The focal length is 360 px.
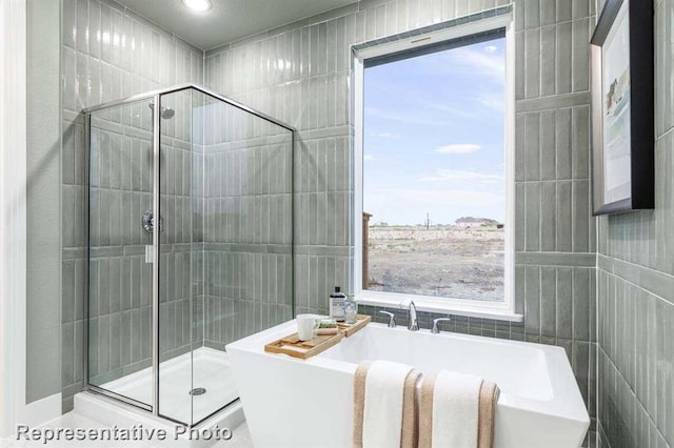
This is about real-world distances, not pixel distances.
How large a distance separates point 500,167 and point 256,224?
1.59 meters

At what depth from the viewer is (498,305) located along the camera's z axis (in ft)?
7.04

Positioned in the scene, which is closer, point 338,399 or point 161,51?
point 338,399

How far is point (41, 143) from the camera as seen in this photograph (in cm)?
215

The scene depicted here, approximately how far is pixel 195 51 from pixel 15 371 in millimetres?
2563

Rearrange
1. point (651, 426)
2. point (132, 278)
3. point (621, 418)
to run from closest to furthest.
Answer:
point (651, 426) → point (621, 418) → point (132, 278)

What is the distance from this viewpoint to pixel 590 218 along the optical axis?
6.17ft

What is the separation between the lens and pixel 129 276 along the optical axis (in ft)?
7.45

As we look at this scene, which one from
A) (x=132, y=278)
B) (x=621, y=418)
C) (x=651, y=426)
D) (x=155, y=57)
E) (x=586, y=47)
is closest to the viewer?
(x=651, y=426)

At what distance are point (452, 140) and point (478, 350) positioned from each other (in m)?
1.27

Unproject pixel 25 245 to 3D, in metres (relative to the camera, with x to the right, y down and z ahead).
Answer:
(-1.77, 0.12, 2.07)

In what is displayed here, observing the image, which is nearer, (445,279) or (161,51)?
(445,279)

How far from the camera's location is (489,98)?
2.24 m

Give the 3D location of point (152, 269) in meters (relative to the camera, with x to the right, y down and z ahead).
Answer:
(-1.04, 0.26, 2.06)

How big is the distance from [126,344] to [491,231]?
7.77 ft

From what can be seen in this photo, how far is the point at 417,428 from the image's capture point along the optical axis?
4.44ft

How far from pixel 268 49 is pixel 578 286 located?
103 inches

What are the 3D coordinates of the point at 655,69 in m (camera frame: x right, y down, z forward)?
(0.93, -0.45, 1.07)

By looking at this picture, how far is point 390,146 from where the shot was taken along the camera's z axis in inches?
99.2

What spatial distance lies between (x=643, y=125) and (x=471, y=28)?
1427mm

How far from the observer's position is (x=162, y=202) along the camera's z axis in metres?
2.02

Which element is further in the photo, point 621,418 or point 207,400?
point 207,400

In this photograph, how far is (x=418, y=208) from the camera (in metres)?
2.42
